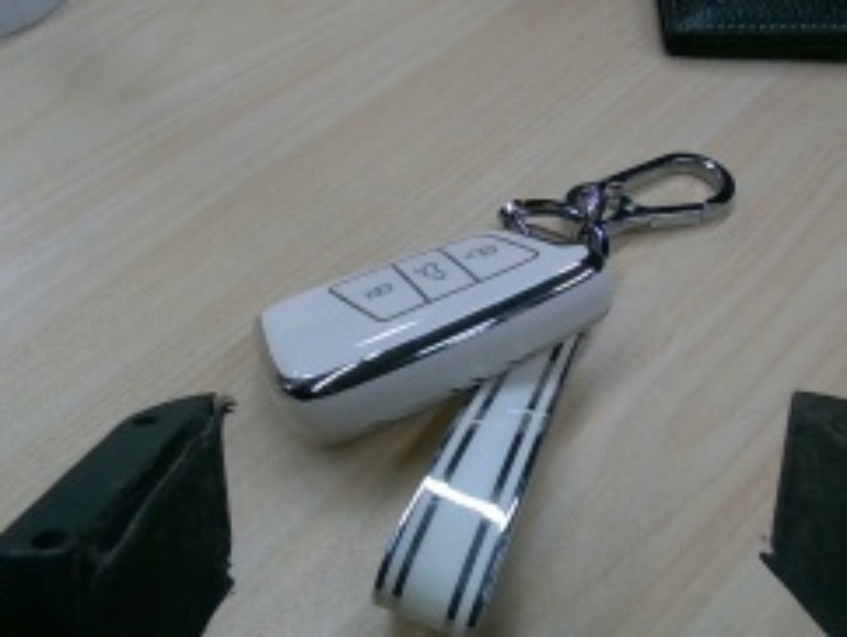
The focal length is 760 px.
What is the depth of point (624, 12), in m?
0.235
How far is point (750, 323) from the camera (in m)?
0.168
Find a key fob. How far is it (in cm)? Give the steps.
Position in the image: (390, 337)
Endpoints: (273, 384), (600, 259)
Size in the image = √((600 - 273)² + (384 - 259)²) = 350 px
True size ≈ 6.3 cm
Distance from the camera = focal length · true size / size in the image = 760 · 6.3 / 350 = 13.7 cm
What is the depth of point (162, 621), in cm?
7.9
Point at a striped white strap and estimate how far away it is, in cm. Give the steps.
Position in the image: (453, 537)
Endpoints: (436, 458), (522, 488)
Size in the image = √((522 - 436)² + (488 - 458)²) = 91 px
True size ≈ 1.5 cm
Distance from the camera = focal length · true size / size in the image = 760 · 1.5 / 91 = 12.5 cm
